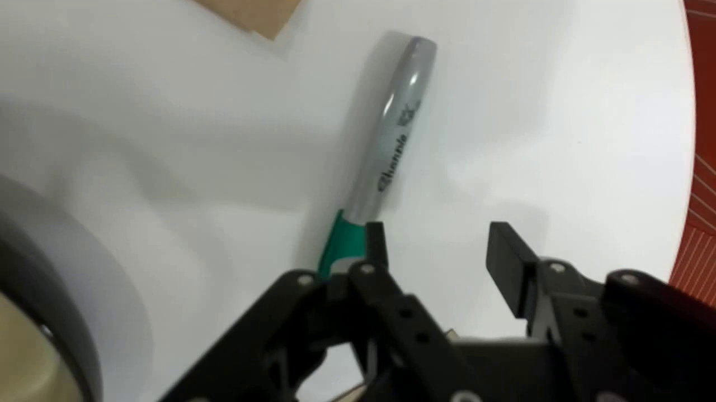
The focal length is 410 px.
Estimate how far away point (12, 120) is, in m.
0.177
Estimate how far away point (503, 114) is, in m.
0.187
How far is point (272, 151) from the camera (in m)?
0.188
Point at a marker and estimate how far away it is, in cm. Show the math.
Position in the image: (344, 250)
Edge pixels: (367, 155), (397, 167)
Apparent size = √((397 - 367)² + (167 - 155)²) = 32 px
True size ≈ 1.5 cm
Depth = focal length · true size / apparent size = 410 · 1.5 / 32 = 19.2 cm
